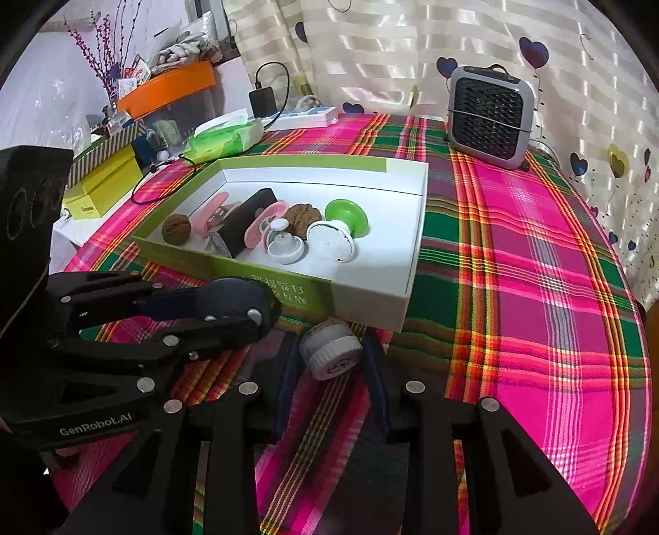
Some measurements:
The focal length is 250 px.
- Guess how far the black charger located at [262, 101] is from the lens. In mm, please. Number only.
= 421
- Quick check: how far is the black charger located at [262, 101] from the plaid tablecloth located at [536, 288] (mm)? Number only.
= 547
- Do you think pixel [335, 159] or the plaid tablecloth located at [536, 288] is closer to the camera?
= plaid tablecloth located at [536, 288]
